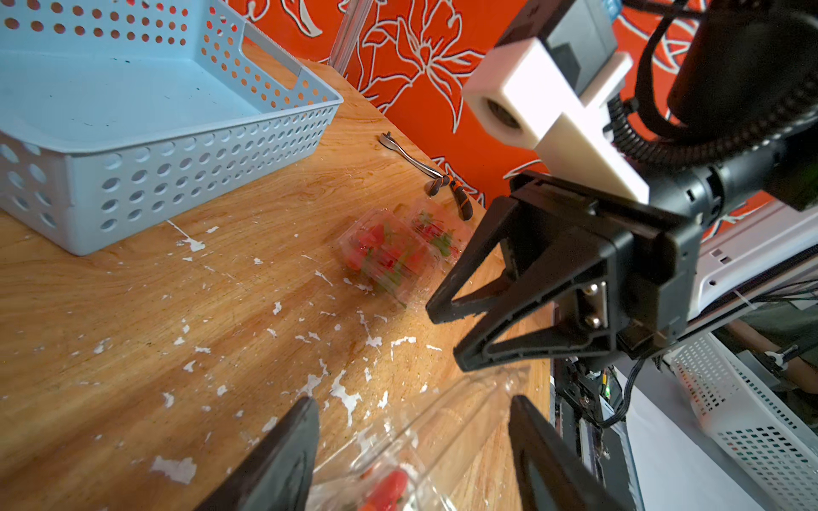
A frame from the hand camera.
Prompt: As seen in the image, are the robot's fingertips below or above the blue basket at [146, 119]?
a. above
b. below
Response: b

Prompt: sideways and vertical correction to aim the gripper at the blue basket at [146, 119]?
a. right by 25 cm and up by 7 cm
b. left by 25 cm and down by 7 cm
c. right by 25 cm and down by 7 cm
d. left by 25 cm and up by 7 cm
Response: d

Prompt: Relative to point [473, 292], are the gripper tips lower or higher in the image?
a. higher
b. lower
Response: b

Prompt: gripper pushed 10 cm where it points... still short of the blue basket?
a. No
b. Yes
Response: b

